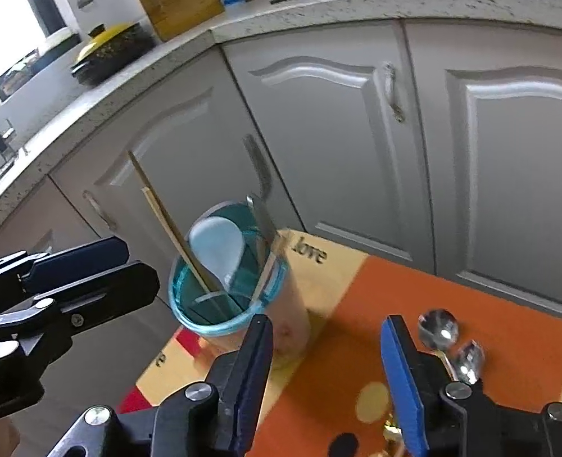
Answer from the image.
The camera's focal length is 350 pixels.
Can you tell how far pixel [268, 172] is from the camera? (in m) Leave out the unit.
0.96
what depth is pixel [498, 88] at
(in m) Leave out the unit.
0.39
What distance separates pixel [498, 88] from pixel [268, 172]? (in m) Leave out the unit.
0.66
